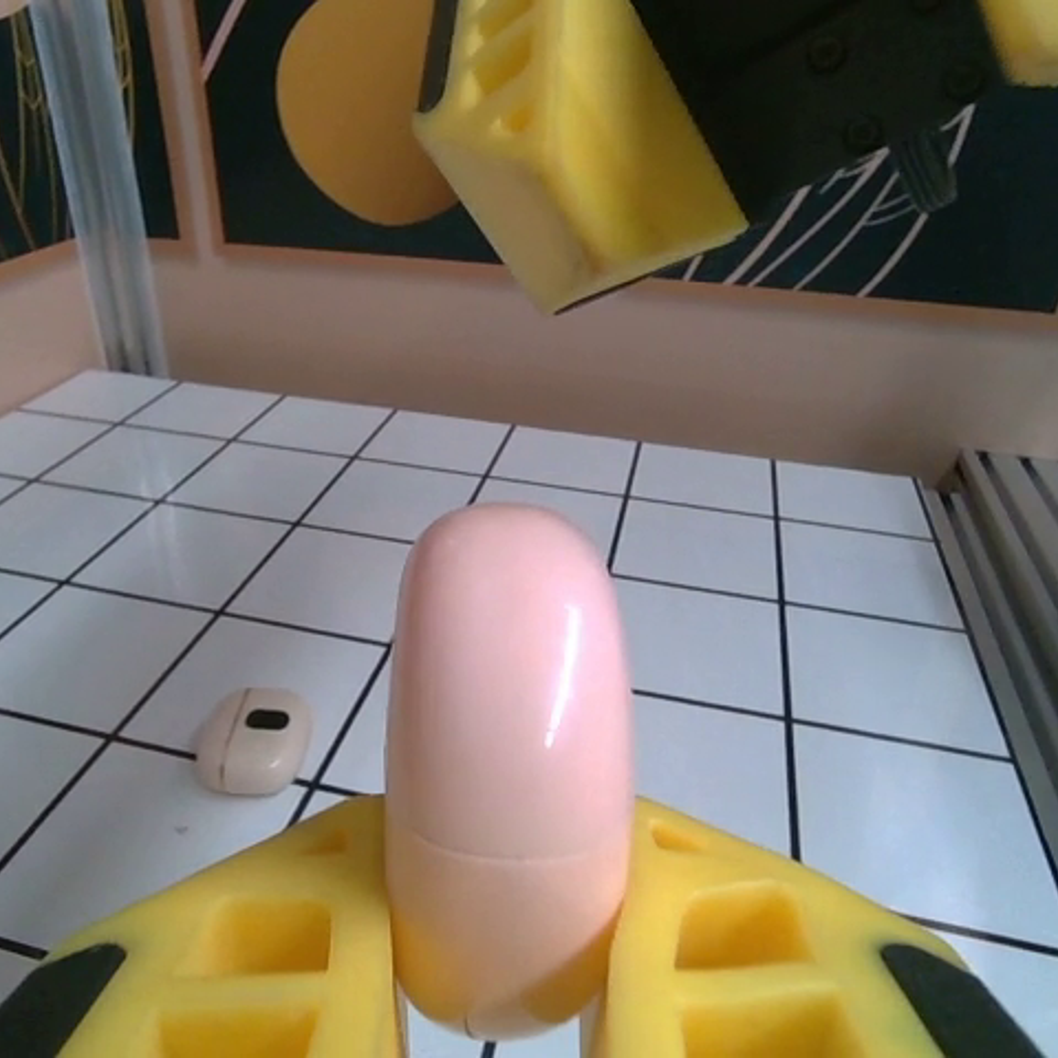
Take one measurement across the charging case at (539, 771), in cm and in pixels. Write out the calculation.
True span: about 1.9 cm
Endpoints: (386, 771), (633, 771)
Span in pixels = 633 - 386 = 247 px
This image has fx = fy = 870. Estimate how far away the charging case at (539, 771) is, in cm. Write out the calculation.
Depth = focal length * true span / span in pixels = 870 * 1.9 / 247 = 6.7 cm
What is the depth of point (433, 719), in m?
0.07
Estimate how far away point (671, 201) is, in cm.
11.4
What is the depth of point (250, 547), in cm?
53.6
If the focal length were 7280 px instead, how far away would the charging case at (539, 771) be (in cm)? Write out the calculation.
Depth = focal length * true span / span in pixels = 7280 * 1.9 / 247 = 56.0 cm
